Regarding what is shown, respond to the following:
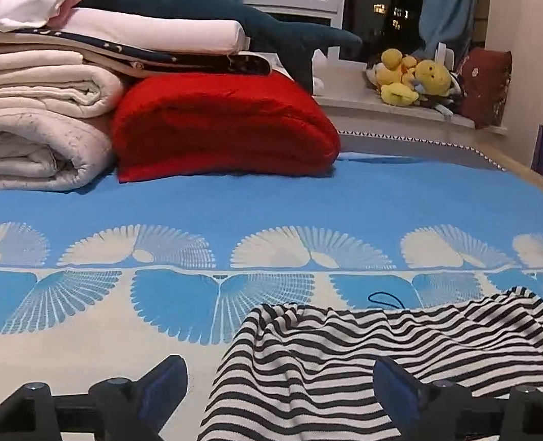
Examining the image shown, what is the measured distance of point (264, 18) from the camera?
3.301 ft

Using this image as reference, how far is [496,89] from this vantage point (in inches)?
55.50

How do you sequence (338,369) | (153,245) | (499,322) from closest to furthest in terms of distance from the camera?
1. (338,369)
2. (499,322)
3. (153,245)

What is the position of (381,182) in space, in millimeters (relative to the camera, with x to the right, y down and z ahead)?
(303, -109, 1017)

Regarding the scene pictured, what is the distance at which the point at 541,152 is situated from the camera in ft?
4.308

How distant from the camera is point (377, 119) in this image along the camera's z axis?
147.9 cm

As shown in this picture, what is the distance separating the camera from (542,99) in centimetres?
139.0

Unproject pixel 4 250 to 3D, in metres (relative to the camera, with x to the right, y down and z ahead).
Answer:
(-0.517, 0.039, 0.600)

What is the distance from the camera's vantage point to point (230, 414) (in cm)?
29.4

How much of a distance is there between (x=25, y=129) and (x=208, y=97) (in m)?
0.468

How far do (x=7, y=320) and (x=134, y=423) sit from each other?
0.513m

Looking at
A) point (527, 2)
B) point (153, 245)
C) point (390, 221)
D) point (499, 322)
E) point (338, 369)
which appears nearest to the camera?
point (338, 369)

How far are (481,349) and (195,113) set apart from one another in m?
0.764

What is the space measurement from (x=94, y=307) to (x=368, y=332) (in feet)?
1.221

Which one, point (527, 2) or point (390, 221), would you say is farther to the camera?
point (527, 2)

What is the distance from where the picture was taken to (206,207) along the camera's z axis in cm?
80.0

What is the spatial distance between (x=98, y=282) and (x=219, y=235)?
0.794 ft

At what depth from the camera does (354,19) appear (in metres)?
2.086

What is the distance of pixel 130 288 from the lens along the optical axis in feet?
1.737

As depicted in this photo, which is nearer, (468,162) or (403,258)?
(403,258)

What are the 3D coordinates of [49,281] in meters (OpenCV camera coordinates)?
(-0.357, 0.087, 0.528)

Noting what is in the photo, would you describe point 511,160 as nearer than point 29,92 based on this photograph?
No

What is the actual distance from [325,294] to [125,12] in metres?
0.962
